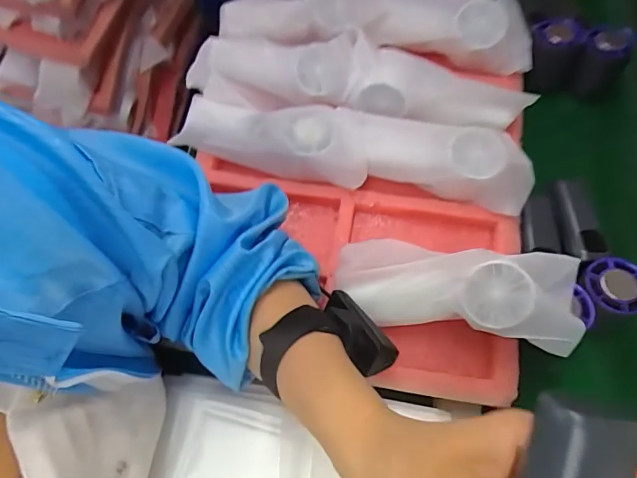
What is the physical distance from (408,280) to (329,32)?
0.926ft

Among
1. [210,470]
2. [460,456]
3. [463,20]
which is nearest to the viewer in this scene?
[460,456]

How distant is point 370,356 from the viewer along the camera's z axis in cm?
31.8

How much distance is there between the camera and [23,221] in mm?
198

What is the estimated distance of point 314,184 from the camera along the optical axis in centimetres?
43.5

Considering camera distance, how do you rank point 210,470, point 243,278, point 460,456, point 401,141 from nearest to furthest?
point 460,456
point 243,278
point 210,470
point 401,141

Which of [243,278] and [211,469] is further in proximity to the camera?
[211,469]

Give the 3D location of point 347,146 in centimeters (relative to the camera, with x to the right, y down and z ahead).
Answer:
(2.8, -9.1, 42.0)

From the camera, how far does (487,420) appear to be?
0.658 ft

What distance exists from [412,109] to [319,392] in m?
0.298

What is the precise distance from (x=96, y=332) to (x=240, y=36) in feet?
1.184

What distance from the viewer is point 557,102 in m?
0.534

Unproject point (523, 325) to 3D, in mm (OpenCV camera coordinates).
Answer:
(158, 67, 331)

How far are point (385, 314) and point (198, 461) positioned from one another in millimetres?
192

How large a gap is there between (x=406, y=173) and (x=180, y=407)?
29.2 cm

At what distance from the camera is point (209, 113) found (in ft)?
1.458

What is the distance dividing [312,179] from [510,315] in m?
0.219

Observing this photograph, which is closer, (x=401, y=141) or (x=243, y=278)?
(x=243, y=278)

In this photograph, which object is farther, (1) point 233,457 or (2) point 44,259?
(1) point 233,457

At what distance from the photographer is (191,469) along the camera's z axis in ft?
1.121

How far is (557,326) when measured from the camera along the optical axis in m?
0.325

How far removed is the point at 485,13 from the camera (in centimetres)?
46.6

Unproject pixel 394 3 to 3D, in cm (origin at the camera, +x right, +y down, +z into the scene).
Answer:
(8.3, -25.6, 46.9)
